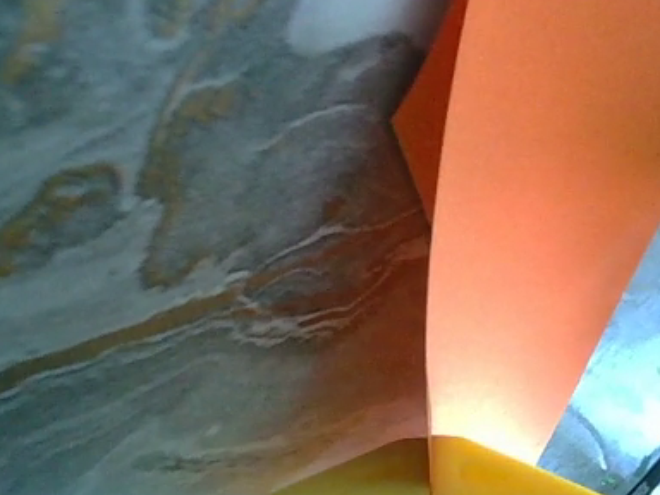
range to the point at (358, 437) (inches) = 4.1
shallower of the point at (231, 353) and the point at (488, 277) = point at (231, 353)
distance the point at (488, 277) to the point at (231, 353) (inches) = 1.6
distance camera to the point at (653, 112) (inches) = 4.1
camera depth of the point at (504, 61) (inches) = 2.9
